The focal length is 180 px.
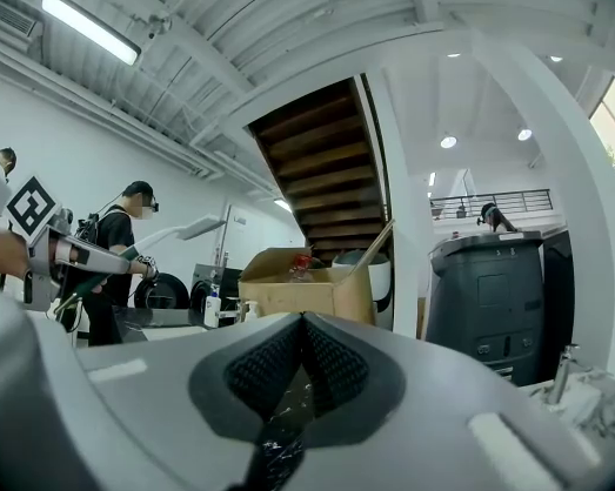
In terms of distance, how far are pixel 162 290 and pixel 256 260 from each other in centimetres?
116.3

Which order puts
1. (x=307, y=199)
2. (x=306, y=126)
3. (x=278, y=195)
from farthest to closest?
(x=278, y=195)
(x=307, y=199)
(x=306, y=126)

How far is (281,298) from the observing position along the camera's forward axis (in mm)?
663

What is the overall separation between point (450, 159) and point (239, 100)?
6.322 meters

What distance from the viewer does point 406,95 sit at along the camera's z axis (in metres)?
2.721

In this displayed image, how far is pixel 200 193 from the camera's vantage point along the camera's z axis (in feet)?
8.245

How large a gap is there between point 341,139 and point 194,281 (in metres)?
2.017

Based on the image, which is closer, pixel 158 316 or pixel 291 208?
pixel 158 316

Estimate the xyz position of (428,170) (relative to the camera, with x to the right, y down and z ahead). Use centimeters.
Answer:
(413.2, -245.2, 503.9)

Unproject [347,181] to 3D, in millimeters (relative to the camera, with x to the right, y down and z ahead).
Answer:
(452, -714, 1887)

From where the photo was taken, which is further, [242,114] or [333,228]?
[333,228]

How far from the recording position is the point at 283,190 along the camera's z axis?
2.266 metres

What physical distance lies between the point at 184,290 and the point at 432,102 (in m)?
5.468

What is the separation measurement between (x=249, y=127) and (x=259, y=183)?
117.0 cm

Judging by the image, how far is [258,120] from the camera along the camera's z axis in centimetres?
177.1

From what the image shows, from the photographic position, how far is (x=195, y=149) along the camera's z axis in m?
1.980

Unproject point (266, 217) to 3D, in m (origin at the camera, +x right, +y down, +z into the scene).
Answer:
(-0.897, -0.595, 3.771)

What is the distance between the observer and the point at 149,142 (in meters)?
1.600

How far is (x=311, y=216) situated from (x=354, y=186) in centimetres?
80.1

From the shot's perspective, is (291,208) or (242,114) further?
(291,208)

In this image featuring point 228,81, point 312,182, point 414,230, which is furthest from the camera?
point 312,182

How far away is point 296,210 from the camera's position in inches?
98.35

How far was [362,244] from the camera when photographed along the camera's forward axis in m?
2.519
